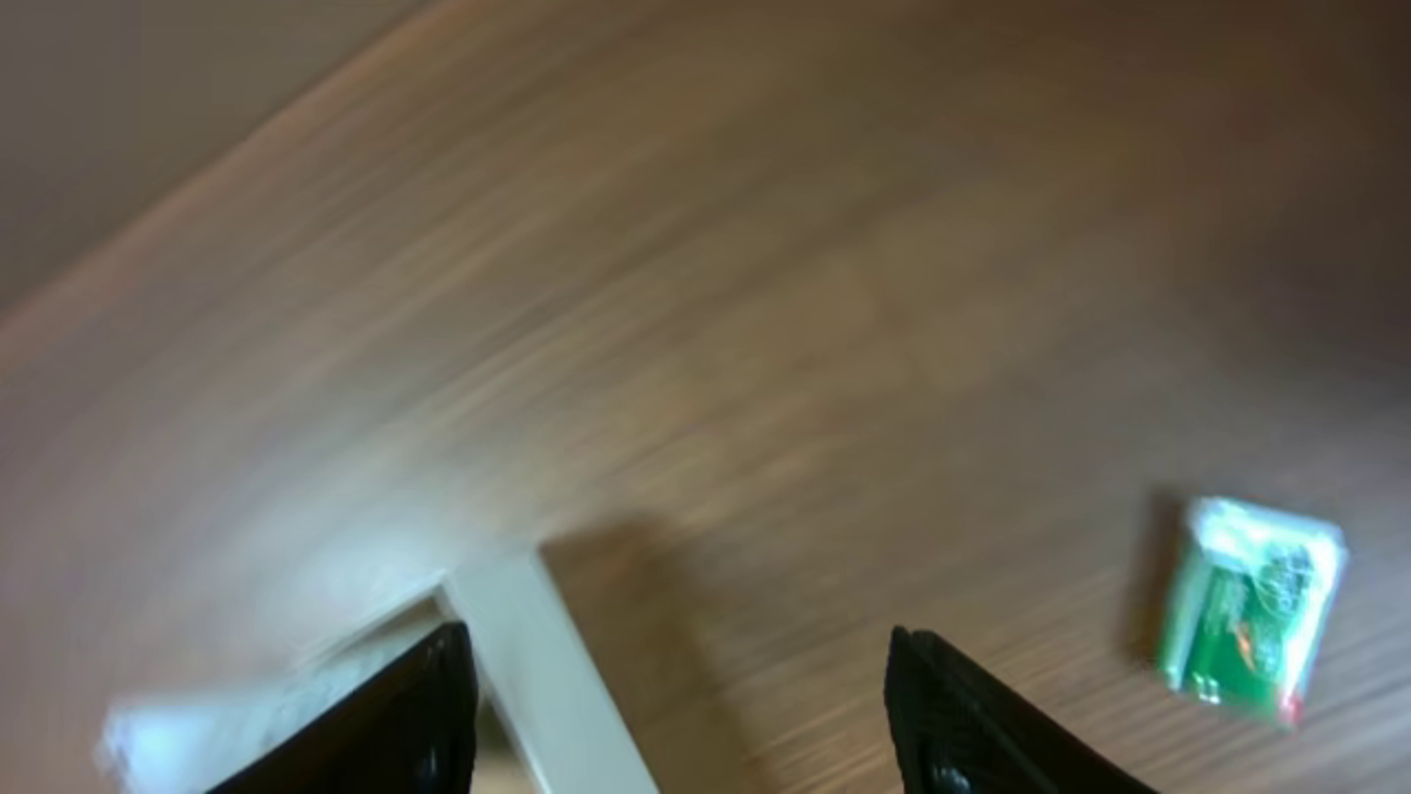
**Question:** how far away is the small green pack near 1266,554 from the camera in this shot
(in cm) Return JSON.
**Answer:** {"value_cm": 33.3}

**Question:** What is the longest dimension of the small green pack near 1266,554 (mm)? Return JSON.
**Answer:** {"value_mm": 96}

